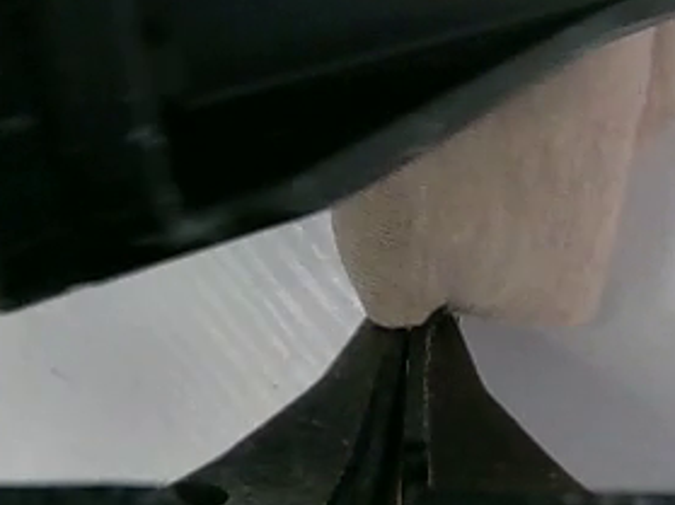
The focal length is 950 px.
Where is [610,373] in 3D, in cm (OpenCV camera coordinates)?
(4.4, 2.0, 15.0)

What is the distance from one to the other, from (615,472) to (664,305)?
29 millimetres

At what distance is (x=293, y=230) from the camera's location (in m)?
0.17

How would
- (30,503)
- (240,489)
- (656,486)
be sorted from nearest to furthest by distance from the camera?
(30,503) → (240,489) → (656,486)

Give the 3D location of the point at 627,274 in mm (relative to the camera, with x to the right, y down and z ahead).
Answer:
(46, 4, 147)

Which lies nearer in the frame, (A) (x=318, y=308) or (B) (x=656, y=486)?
(B) (x=656, y=486)

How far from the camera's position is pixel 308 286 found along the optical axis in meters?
0.17

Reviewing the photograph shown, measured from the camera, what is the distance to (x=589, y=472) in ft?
0.51

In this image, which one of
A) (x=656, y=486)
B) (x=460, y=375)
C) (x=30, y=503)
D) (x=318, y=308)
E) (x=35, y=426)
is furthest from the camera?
(x=35, y=426)

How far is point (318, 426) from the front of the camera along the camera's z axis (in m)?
0.09

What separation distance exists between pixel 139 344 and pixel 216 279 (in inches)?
0.94

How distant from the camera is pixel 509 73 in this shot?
0.08m

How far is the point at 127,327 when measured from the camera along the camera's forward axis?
196mm

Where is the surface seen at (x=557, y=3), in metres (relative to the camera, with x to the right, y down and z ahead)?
(0.019, -0.022, 0.082)

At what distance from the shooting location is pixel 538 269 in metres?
0.14

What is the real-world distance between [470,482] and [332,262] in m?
0.10

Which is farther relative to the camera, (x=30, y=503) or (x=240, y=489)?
(x=240, y=489)

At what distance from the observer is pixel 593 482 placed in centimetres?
15.4

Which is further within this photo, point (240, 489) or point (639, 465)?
point (639, 465)

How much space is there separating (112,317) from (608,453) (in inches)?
4.00

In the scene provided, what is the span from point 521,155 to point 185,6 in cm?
7.2

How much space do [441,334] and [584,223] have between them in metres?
0.03

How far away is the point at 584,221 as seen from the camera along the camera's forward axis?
0.14 metres
